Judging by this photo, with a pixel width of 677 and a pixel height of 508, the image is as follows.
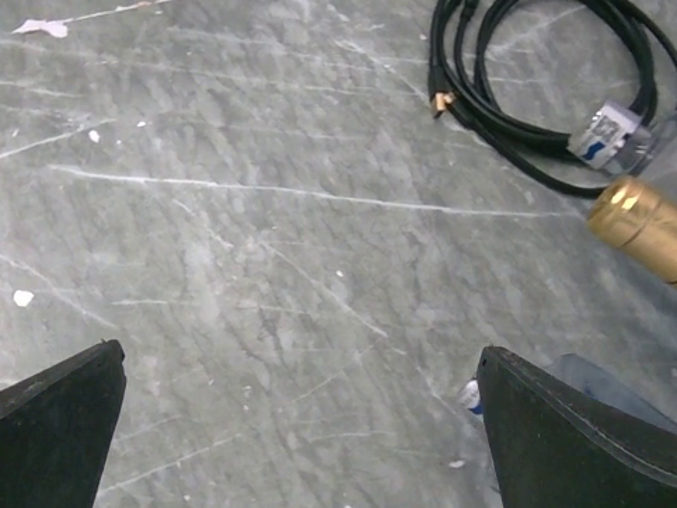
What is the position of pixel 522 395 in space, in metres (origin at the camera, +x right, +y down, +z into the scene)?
(0.035, 0.027, 0.116)

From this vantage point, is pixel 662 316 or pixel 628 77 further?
pixel 628 77

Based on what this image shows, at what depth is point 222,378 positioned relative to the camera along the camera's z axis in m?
0.340

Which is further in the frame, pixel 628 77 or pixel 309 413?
pixel 628 77

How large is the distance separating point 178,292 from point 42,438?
250mm

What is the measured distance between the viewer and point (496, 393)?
0.133 metres

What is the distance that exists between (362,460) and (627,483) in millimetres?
278

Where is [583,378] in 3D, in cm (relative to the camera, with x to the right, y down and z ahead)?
(11.4, 5.8, 28.3)

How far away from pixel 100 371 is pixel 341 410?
0.749 feet

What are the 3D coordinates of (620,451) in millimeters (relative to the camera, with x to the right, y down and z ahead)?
(38, 27, 82)

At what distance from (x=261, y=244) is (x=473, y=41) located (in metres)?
0.209

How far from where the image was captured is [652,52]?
45.0 centimetres

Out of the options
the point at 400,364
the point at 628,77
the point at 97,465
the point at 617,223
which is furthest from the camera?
the point at 628,77

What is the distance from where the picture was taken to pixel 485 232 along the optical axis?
390mm

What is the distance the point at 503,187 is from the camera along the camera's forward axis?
1.317ft

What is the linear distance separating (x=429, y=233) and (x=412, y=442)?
0.128 meters

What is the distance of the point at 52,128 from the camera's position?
1.212 feet

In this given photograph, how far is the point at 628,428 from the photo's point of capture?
9.1cm

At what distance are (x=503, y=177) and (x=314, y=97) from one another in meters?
0.134

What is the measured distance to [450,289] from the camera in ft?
1.232

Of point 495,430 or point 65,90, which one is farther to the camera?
point 65,90

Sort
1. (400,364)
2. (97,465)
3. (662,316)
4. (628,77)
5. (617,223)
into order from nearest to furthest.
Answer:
(97,465), (617,223), (400,364), (662,316), (628,77)

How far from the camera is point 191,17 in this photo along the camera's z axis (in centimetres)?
40.6
